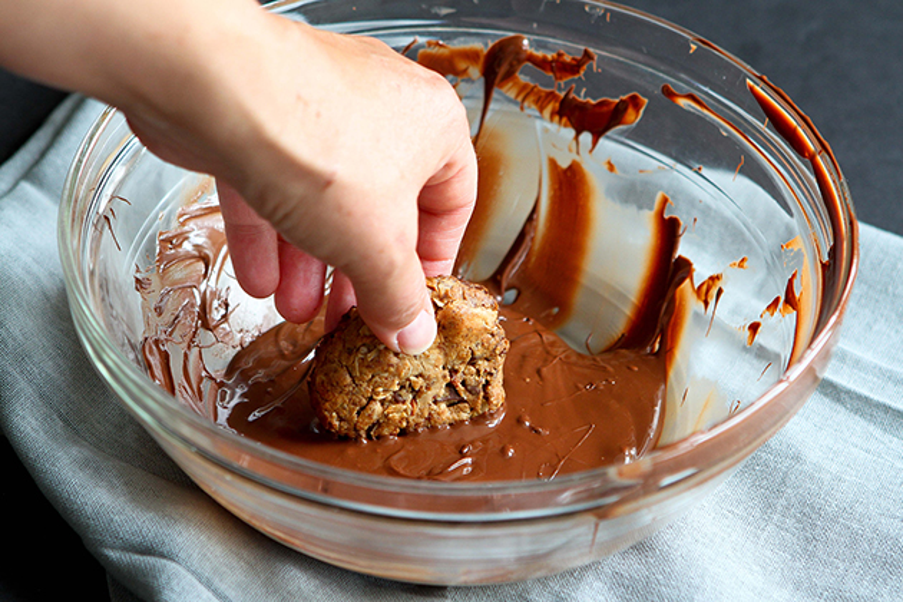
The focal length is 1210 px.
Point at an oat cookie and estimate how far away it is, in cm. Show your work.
Location: (413, 380)
Edges: (313, 406), (503, 336)
Size in pixels = √((503 - 313)² + (406 - 336)²) = 202 px
Physical size ≈ 6.0 cm
Depth = focal length × physical size / size in pixels = 1210 × 6.0 / 202 = 35.9 cm
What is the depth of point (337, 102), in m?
0.292
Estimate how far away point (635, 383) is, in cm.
40.0
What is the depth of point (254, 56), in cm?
27.9
